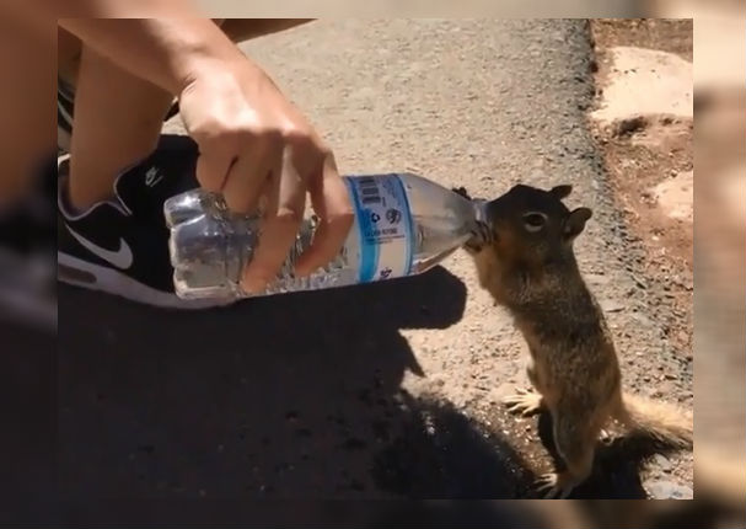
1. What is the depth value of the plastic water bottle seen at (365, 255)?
1028 millimetres
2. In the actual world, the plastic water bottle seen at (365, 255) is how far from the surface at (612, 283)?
243 millimetres
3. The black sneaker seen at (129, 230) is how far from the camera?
1206 millimetres
